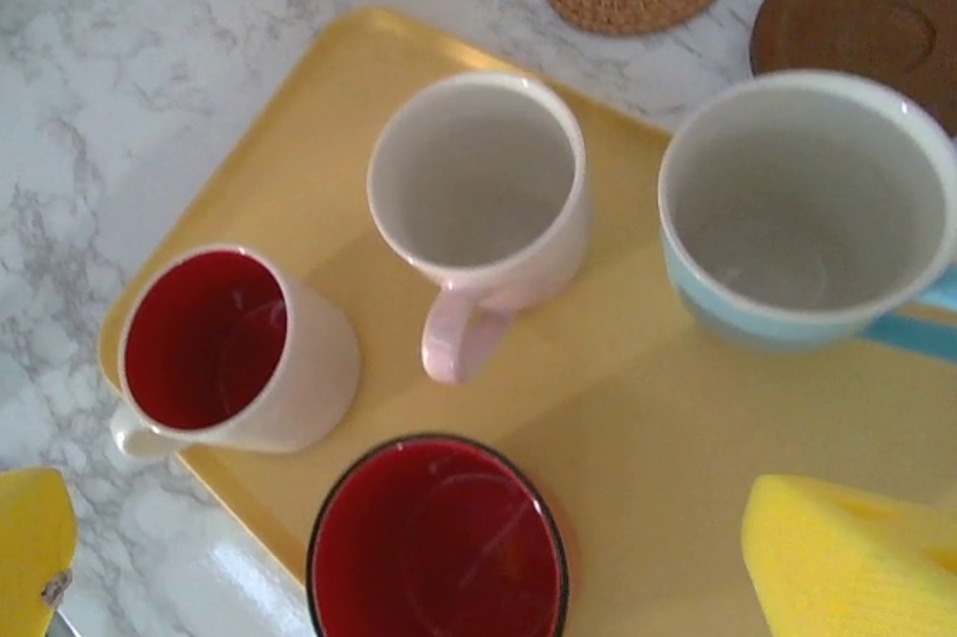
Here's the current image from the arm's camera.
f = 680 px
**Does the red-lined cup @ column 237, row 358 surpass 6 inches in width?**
Nope

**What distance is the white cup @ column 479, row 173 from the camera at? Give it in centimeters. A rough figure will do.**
31 centimeters

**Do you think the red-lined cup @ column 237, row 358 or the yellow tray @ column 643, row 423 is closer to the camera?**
The yellow tray

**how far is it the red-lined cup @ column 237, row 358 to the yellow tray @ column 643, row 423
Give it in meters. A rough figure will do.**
0.20 meters

